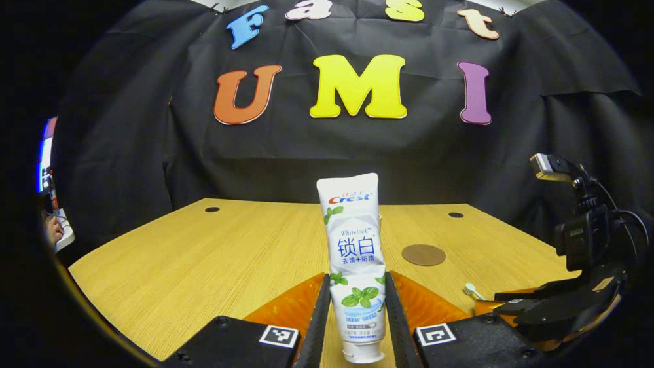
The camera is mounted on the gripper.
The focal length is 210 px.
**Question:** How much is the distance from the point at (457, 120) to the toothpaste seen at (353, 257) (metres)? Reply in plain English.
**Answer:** The distance is about 0.743 m.

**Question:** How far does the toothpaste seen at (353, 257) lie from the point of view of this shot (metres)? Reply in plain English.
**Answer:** The depth is 0.120 m.

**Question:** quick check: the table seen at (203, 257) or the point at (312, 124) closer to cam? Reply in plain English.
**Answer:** The table seen at (203, 257), by the look of it.

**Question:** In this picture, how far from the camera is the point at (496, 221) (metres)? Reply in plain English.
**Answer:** Roughly 0.530 m from the viewpoint.

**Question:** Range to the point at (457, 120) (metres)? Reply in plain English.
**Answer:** Approximately 0.618 m.

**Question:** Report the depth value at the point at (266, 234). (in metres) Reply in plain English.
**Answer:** It's 0.486 m away.

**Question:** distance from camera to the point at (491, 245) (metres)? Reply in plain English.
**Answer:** Estimated at 0.373 m.

